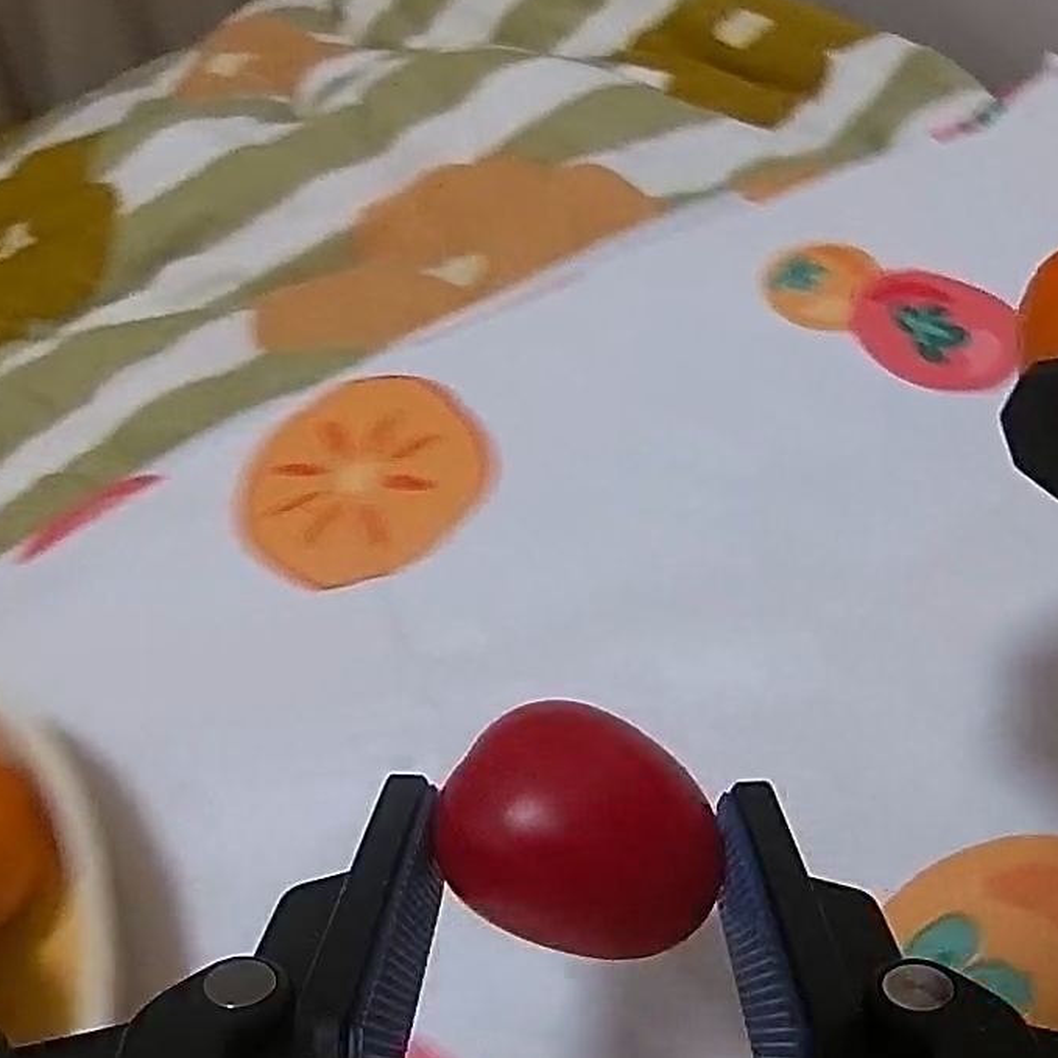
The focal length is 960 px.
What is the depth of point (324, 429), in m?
0.311
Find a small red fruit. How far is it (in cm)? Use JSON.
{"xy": [575, 834], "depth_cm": 10.5}
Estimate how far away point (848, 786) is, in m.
0.216
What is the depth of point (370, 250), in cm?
66.3
